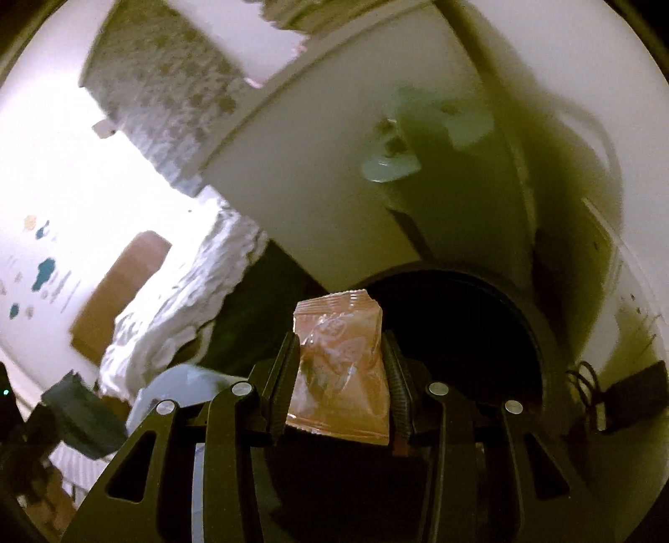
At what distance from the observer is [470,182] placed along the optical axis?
217mm

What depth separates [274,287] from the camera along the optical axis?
894 mm

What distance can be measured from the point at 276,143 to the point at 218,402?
452 millimetres

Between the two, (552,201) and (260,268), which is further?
(260,268)

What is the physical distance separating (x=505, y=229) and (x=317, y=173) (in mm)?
336

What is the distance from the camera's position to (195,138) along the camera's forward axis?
153.4 centimetres

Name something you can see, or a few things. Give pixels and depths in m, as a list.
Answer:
- orange snack packet (341, 368): 0.117 m

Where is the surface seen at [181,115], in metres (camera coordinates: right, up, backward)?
(-1.158, 1.224, -1.381)

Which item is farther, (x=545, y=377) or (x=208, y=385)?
(x=208, y=385)

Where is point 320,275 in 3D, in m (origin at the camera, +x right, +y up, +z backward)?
(-0.043, 0.009, -0.681)

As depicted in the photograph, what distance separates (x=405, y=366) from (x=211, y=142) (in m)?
0.514

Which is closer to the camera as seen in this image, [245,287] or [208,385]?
[208,385]

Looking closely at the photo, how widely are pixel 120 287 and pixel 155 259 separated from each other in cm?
53.5

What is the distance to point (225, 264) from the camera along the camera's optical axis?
0.843 metres

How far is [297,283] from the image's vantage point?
0.979m

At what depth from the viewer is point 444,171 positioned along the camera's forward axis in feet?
0.695

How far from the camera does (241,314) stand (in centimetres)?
76.8

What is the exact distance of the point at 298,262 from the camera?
0.660m
